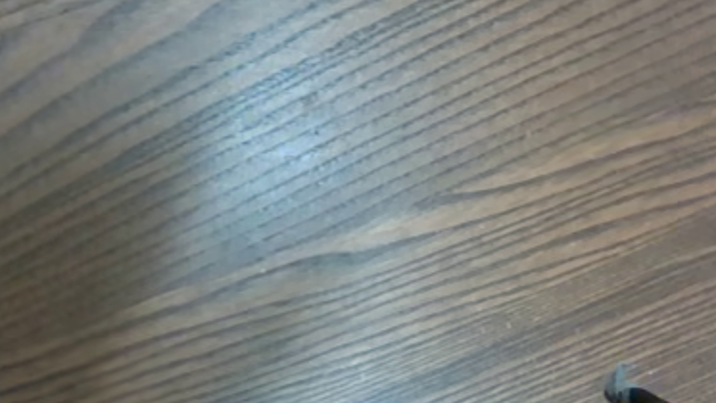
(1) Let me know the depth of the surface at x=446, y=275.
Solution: Approx. 283 millimetres
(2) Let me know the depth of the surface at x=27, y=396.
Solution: Approx. 239 millimetres
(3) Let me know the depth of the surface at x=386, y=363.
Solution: Approx. 278 millimetres
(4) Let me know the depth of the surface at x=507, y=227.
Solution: Approx. 290 millimetres
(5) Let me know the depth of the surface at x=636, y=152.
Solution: Approx. 306 millimetres
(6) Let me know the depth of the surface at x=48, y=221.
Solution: Approx. 239 millimetres
